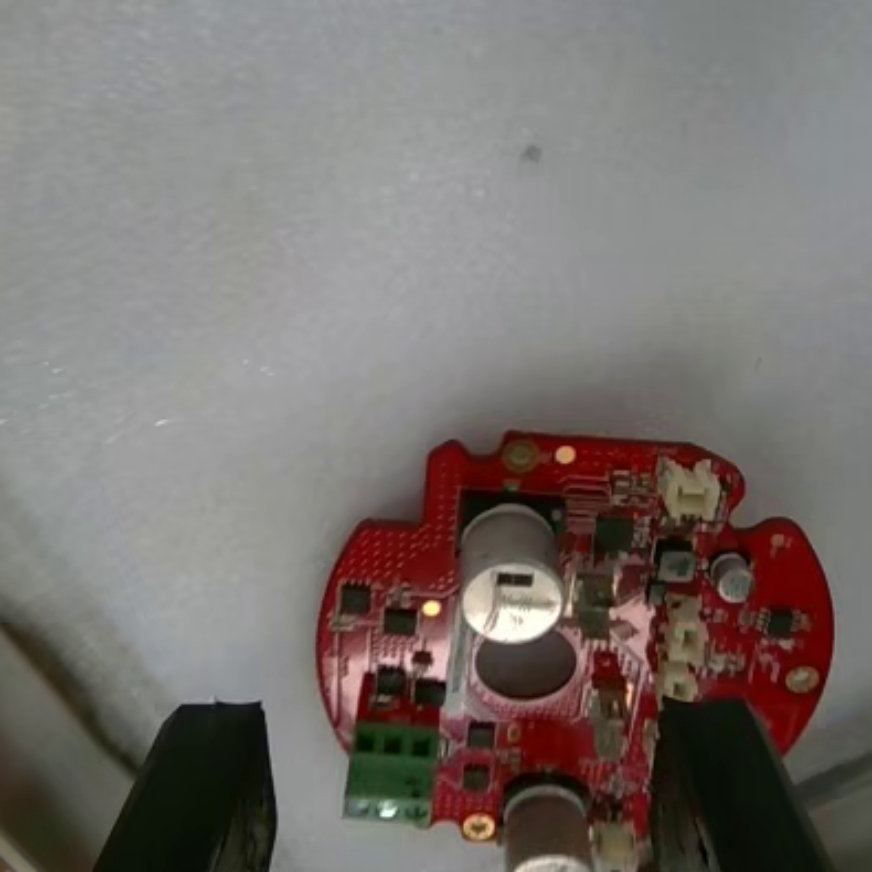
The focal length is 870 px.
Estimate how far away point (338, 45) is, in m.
0.12
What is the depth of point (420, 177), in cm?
12.7
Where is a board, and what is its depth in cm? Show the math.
Location: (581, 639)
Edges: (394, 823), (737, 470)
Span in pixels = sqrt((737 - 394)**2 + (823 - 470)**2) = 492 px
True span ~ 8.5 cm
Distance from the camera = focal length * true span / span in pixels = 870 * 8.5 / 492 = 15.0 cm
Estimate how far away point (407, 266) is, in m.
0.13
